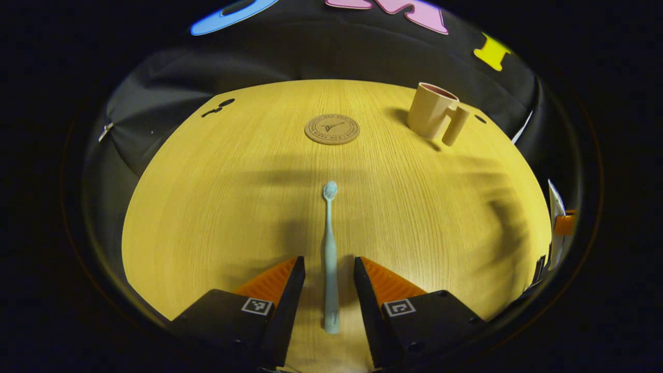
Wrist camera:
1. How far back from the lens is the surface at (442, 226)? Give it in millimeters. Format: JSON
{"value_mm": 160}
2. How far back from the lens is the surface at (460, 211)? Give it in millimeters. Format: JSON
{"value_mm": 171}
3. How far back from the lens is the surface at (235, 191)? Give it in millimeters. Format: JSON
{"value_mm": 183}
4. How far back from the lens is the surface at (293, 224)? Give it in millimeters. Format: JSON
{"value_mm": 163}
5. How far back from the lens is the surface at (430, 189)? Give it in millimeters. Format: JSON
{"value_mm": 190}
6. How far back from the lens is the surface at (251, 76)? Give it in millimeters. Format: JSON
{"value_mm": 366}
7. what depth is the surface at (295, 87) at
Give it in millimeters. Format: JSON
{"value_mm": 387}
